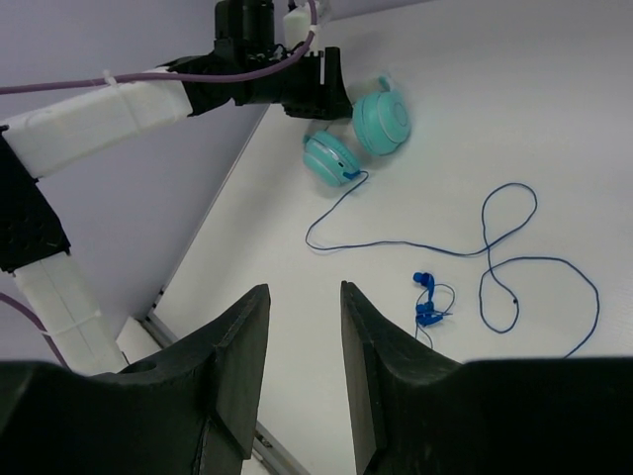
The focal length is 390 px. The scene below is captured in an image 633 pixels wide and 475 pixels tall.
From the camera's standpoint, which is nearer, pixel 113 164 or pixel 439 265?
pixel 439 265

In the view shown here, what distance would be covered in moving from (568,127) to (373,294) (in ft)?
0.915

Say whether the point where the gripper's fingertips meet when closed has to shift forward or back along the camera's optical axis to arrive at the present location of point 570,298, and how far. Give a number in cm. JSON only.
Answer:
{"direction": "forward", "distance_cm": 19.6}

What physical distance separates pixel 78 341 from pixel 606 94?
24.63 inches

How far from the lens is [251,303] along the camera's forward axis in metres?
0.119

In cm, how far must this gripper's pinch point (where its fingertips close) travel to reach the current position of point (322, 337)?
35.7

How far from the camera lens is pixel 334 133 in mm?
644

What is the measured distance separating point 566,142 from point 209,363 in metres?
0.451

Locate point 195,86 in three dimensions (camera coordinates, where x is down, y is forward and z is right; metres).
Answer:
(-0.171, 0.433, -0.137)

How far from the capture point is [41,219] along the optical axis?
0.368 metres

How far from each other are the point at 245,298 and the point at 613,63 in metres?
0.486

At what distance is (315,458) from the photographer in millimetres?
429

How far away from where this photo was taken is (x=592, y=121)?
1.304ft

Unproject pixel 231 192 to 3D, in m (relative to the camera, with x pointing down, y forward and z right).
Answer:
(-0.094, 0.764, -0.169)

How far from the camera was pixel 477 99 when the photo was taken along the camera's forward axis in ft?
1.633

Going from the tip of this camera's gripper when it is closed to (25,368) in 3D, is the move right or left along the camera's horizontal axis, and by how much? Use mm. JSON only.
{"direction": "left", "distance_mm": 20}

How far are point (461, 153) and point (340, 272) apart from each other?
0.212 meters

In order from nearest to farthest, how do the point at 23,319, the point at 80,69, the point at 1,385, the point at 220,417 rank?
the point at 1,385
the point at 220,417
the point at 80,69
the point at 23,319

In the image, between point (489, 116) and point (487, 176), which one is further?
point (489, 116)

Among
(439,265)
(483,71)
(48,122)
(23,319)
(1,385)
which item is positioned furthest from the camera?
(23,319)

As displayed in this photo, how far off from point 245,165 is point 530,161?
0.518 metres

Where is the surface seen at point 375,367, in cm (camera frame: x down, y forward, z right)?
(2.4, 7.3, 1.1)

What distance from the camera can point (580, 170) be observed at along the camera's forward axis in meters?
0.385

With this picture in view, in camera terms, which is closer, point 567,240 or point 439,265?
point 567,240

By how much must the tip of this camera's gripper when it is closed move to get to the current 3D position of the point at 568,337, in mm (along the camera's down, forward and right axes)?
(65, 185, 221)

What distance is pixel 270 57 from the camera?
488mm

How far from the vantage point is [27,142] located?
353 millimetres
